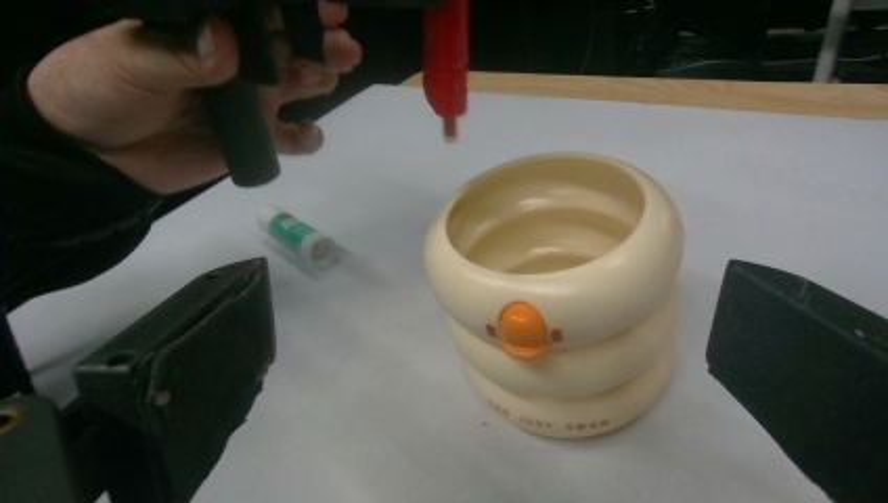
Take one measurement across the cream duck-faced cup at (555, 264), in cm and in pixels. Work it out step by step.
Real size ≈ 12.5 cm
Edge pixels: (555, 154), (555, 436)
Apparent size = 436 - 154 = 282 px
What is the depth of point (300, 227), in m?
0.367
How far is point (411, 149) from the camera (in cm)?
47.5
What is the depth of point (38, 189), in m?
0.212
